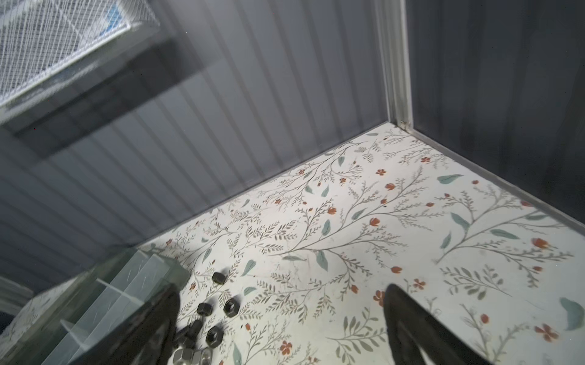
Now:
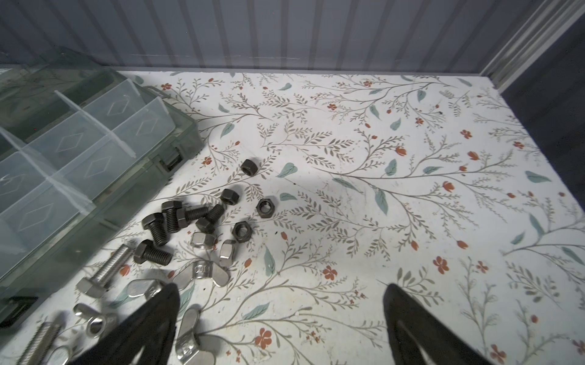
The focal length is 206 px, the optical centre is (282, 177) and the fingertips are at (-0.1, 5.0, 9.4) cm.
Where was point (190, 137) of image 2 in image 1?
[175, 273]
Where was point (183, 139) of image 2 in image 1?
[169, 277]
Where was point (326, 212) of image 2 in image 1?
[279, 290]
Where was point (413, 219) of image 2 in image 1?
[350, 265]
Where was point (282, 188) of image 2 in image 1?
[245, 284]
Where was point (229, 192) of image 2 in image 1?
[202, 305]
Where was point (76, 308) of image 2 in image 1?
out of view
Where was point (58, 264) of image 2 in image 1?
out of view
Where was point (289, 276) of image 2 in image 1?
[253, 364]
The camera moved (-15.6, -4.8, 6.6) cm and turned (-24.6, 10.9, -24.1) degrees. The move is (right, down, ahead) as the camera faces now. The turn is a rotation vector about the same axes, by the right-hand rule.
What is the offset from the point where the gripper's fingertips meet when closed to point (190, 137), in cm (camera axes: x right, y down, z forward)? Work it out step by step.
Match in image 1: (175, 273)
Lens distortion: small
Corrected for the turn = (175, 273) rotated by (24.6, -10.9, 24.1) degrees = (113, 124)
Shift in x = 113 - 190 = -77 px
Pixels from centre = 113 - 282 = -169 px
Depth = (focal length * move right - pixels from centre * move ahead) / shift = (206 * (-15.6) - (-169) * 6.6) / (-77) = (-3213.6 - (-1115.4)) / (-77) = -2098.2 / (-77) = 27.2 cm
Right of the camera ≈ -12.1 cm
Down from the camera ≈ -5.0 cm
Offset = (right, down, depth) - fingertips = (-12.1, -5.0, 27.2) - (-0.1, 5.0, 9.4) = (-12.0, -10.0, 17.8) cm
Is that point where the fingertips would close? no
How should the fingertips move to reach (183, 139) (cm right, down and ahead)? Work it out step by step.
Match in image 1: (169, 277)
Lens distortion: small
Corrected for the turn = (169, 277) rotated by (24.6, -10.9, 24.1) degrees = (105, 125)
Shift in x = 105 - 183 = -78 px
Pixels from centre = 105 - 282 = -177 px
Depth = (focal length * move right - pixels from centre * move ahead) / shift = (206 * (-15.6) - (-177) * 6.6) / (-78) = (-3213.6 - (-1168.2)) / (-78) = -2045.4 / (-78) = 26.2 cm
Right of the camera ≈ -12.6 cm
Down from the camera ≈ -4.6 cm
Offset = (right, down, depth) - fingertips = (-12.6, -4.6, 26.2) - (-0.1, 5.0, 9.4) = (-12.5, -9.6, 16.8) cm
Is that point where the fingertips would close? no
